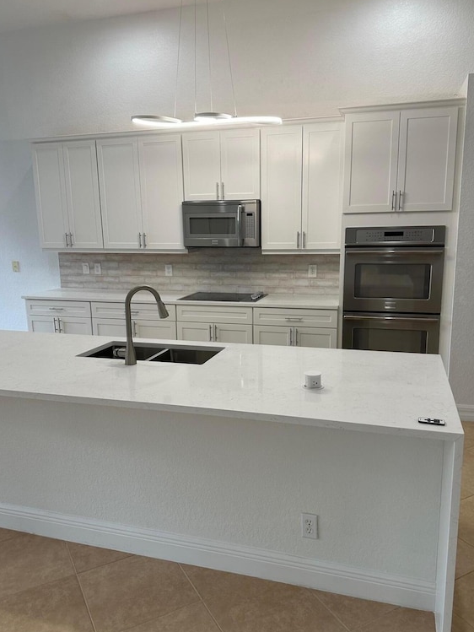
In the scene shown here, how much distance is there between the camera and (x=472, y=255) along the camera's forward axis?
349cm

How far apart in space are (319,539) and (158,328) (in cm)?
266

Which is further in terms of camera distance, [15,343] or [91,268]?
[91,268]

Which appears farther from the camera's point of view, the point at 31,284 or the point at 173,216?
the point at 31,284

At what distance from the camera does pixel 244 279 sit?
4625mm

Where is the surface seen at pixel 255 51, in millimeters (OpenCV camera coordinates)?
(154, -2247, 4273)

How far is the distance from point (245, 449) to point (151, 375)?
0.51 metres

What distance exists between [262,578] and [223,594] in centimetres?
18

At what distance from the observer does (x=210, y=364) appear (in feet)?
7.36

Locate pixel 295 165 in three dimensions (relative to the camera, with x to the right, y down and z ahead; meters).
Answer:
(0.47, -1.19, 3.99)

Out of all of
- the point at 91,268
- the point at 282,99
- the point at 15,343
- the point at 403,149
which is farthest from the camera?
the point at 91,268

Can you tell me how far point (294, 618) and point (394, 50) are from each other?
3.98 m

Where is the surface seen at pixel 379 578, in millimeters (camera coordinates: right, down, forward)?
(556, 1020, 1931)

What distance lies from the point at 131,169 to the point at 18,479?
2.86 metres

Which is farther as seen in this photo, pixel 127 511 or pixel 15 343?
pixel 15 343

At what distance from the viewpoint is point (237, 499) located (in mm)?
2069

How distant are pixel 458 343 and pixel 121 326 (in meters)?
2.76

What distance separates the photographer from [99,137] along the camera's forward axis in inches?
174

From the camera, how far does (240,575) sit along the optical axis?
2116 mm

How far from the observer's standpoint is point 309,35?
13.5 ft

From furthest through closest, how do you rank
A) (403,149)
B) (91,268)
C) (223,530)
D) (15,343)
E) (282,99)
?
1. (91,268)
2. (282,99)
3. (403,149)
4. (15,343)
5. (223,530)

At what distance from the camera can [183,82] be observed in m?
4.50

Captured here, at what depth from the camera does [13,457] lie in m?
2.41
